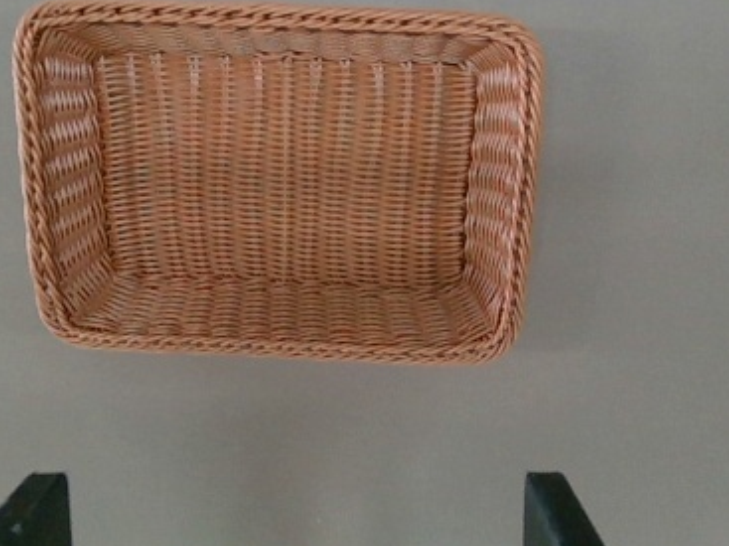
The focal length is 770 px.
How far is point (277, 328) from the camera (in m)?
0.547
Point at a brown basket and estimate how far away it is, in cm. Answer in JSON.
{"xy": [259, 179], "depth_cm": 56.2}
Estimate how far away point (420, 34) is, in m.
0.481
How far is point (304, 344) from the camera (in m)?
0.535
